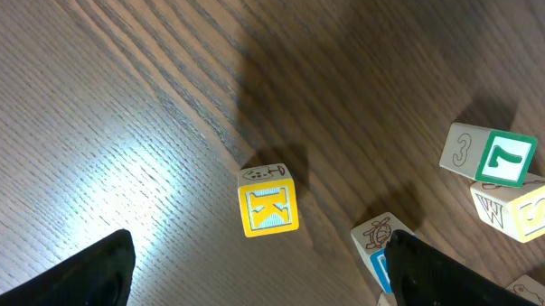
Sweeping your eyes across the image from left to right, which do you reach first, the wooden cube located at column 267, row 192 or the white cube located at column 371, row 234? the wooden cube
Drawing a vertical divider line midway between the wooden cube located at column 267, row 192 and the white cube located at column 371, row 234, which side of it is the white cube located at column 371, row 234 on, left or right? right
